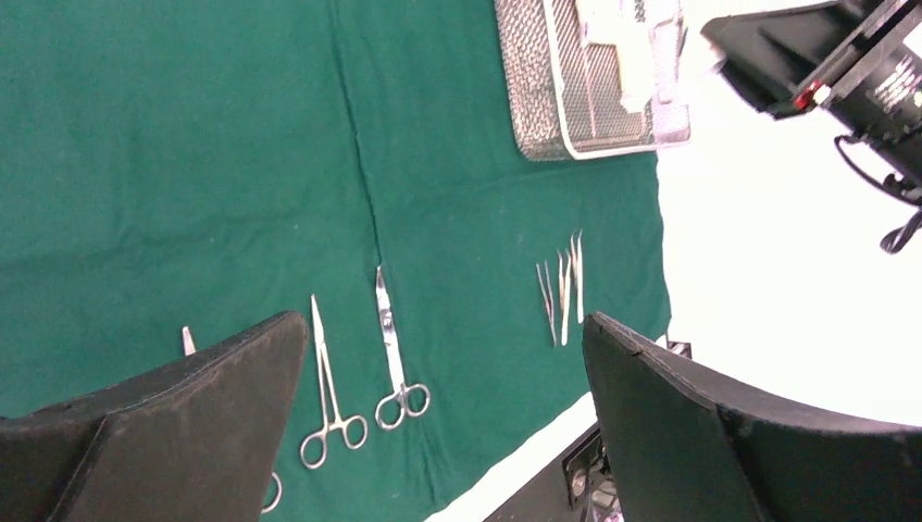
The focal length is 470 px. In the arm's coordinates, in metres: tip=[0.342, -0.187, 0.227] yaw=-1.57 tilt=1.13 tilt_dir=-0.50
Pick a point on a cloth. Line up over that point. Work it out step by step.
Cloth: at (258, 149)
Where the gripper would land: (218, 298)
Offset right in the picture ≈ 0.023 m
Offset up in the picture ≈ 0.101 m
Picture right, in the arm's axes = (cos(yaw), sin(yaw)) = (cos(-1.57), sin(-1.57)) = (0.001, -1.000)
Picture up, in the arm's axes = (-sin(yaw), cos(yaw)) = (1.000, 0.001)
Move = offset right * picture right + offset up * picture up = 0.023 * (0.001, -1.000) + 0.101 * (1.000, 0.001) = (0.101, -0.023) m
Target = tip + move = (0.342, -0.187) + (0.101, -0.023) = (0.443, -0.210) m
Distance to move = sqrt(0.101^2 + (-0.023)^2) = 0.104 m
Already lined up (within 0.02 m)? 0.104 >= 0.02, so no
